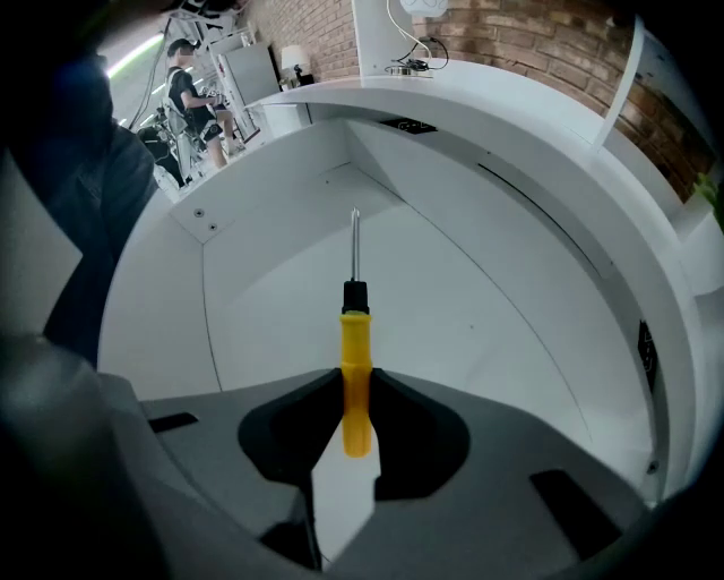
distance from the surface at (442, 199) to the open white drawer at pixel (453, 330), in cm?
approx. 12.4 cm
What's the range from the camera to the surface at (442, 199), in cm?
approx. 14.9 cm
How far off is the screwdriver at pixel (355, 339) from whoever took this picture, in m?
approx. 0.101 m
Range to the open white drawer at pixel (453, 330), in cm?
approx. 13.0 cm
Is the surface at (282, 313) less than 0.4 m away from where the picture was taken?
yes
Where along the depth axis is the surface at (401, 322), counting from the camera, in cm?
approx. 13.9 cm
